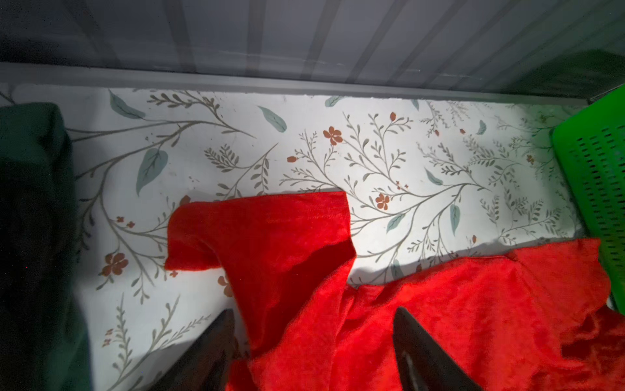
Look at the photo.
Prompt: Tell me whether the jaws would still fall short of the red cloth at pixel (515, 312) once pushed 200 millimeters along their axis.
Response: No.

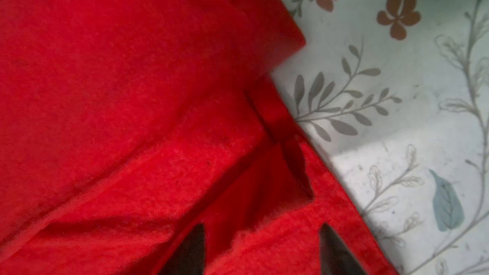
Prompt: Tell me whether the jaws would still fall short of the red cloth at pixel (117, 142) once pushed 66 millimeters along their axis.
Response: No.

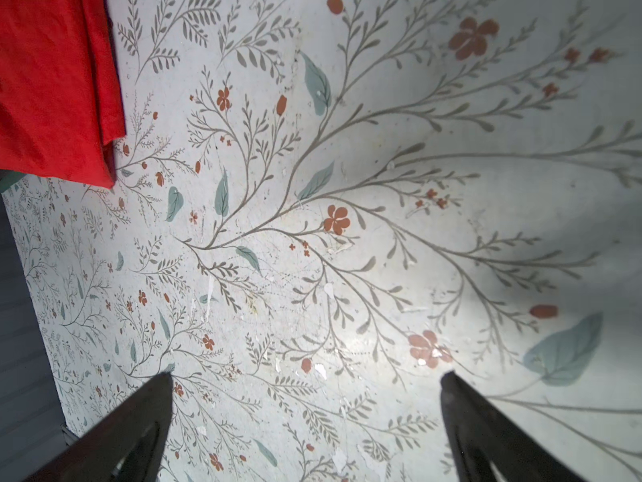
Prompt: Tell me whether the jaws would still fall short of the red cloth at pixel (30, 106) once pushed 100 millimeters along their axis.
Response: Yes.

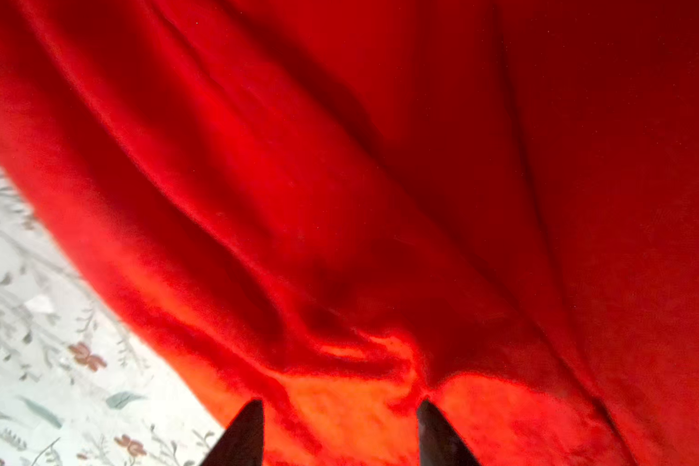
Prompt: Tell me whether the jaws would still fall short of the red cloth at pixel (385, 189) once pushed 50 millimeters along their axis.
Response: No.

